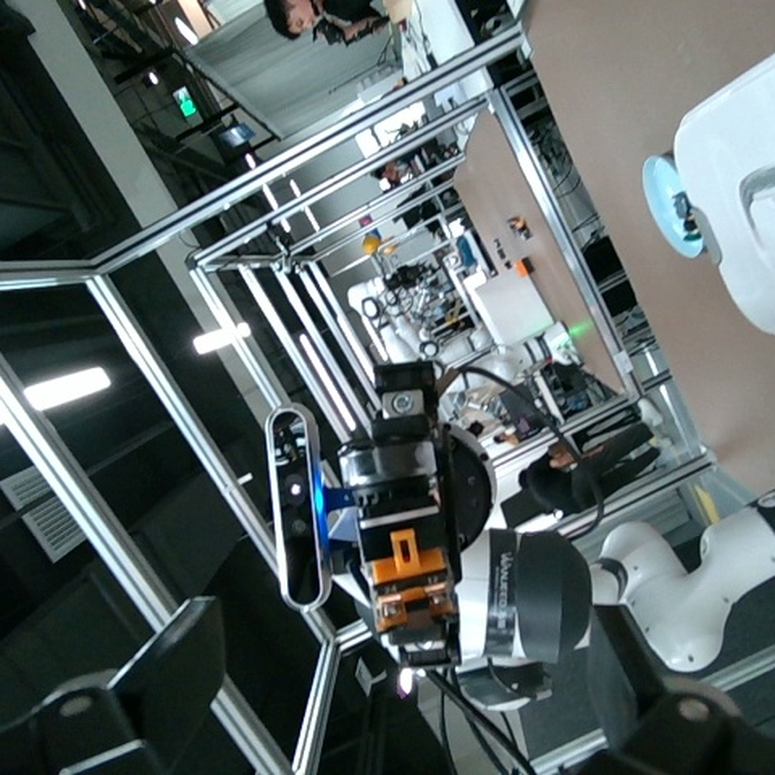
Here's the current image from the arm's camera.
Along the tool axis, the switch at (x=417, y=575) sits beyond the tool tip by 2 inches.
